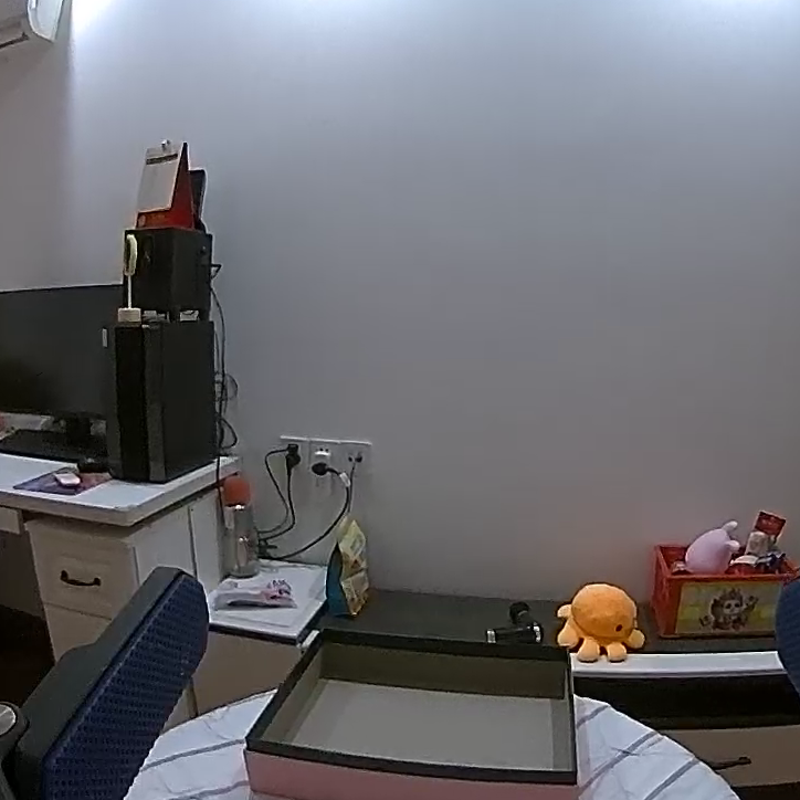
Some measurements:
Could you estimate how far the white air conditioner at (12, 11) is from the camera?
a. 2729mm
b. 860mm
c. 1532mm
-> c
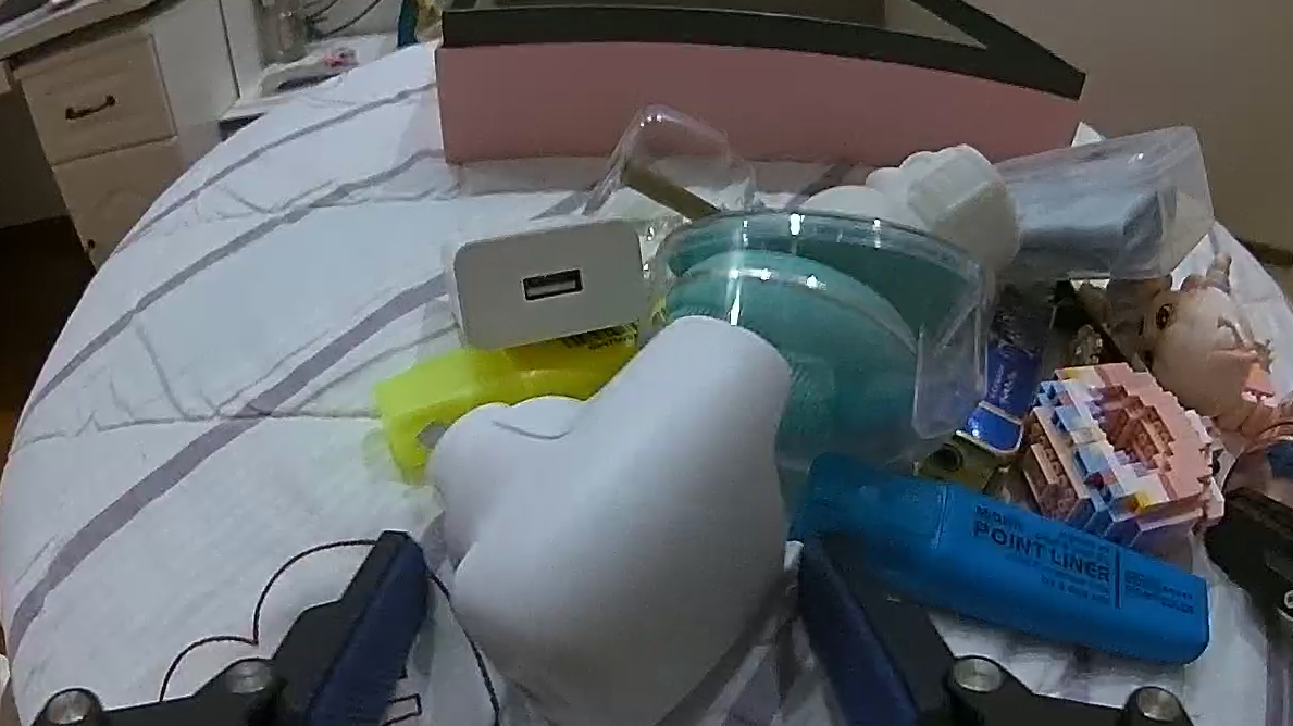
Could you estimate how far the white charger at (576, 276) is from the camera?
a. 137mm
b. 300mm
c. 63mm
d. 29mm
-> a
